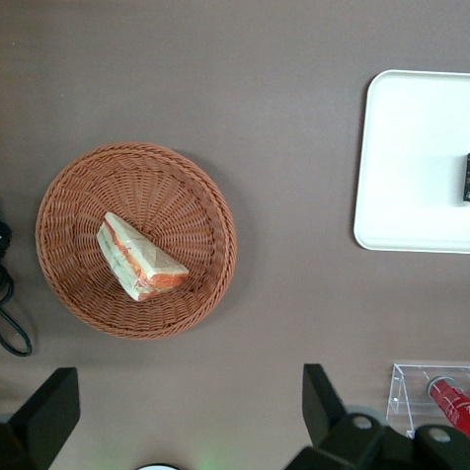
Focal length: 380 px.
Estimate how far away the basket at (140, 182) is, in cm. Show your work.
Actual size ≈ 28.9 cm
Edges: (37, 240), (235, 240)
Apparent size = 235 - 37 = 198 px
Depth = focal length * actual size / apparent size = 380 * 28.9 / 198 = 55.5 cm
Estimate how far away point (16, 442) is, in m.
0.096
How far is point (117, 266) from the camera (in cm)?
53.0
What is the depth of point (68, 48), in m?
0.548
